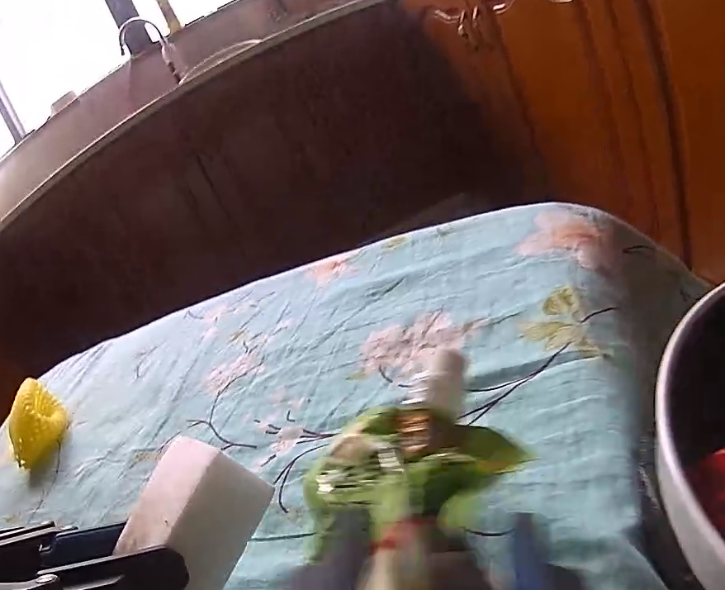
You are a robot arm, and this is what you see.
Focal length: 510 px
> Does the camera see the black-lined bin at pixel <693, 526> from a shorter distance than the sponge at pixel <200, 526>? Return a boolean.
True
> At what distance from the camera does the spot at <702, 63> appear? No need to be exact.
About 50 cm.
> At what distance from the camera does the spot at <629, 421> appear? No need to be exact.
About 19 cm.
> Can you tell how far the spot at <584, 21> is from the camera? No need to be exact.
About 67 cm.
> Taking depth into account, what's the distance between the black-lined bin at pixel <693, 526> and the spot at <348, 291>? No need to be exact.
About 32 cm.
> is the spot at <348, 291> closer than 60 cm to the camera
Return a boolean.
True
